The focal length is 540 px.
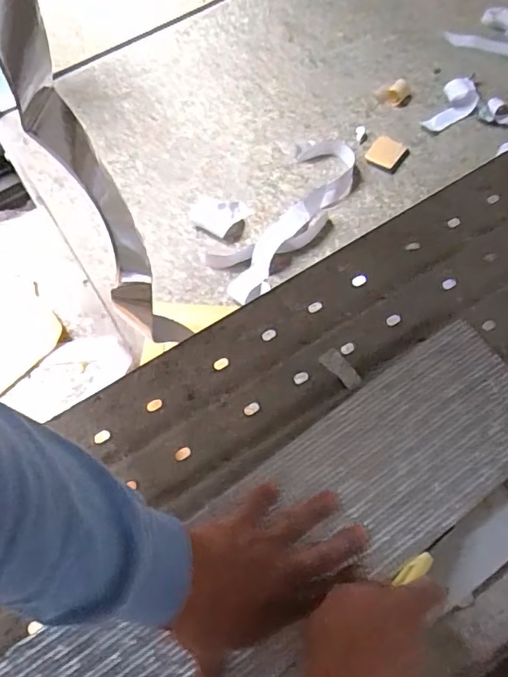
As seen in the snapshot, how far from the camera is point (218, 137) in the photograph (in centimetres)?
137.6

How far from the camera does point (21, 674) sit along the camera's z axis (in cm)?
42.9

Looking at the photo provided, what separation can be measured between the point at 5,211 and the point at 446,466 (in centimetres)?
146.5

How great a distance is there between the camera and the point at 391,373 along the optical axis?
0.527 m

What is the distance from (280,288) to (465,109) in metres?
1.045

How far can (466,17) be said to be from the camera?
1514mm

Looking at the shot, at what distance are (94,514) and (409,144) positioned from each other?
1284mm

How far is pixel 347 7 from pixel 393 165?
0.622 meters

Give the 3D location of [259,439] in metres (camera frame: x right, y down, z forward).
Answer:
(0.005, 0.099, 0.533)

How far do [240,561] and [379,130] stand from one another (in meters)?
1.241

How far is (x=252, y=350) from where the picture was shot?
0.577m

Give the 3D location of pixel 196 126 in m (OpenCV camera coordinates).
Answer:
(-0.148, -0.545, 1.391)

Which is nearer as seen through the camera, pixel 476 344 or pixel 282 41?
pixel 476 344

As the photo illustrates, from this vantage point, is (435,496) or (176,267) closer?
(435,496)

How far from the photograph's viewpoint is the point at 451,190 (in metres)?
0.662

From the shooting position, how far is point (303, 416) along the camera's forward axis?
54.5 centimetres

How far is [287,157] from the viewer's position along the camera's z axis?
4.388 feet

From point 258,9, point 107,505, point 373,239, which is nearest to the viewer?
point 107,505

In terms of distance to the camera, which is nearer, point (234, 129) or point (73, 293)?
point (73, 293)

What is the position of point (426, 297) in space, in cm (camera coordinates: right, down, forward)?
(19.2, -4.5, 60.1)

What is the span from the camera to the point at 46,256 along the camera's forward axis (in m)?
1.245

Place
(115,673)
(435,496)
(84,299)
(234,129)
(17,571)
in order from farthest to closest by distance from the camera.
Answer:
1. (234,129)
2. (84,299)
3. (435,496)
4. (115,673)
5. (17,571)

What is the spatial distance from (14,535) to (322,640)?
20.2 centimetres
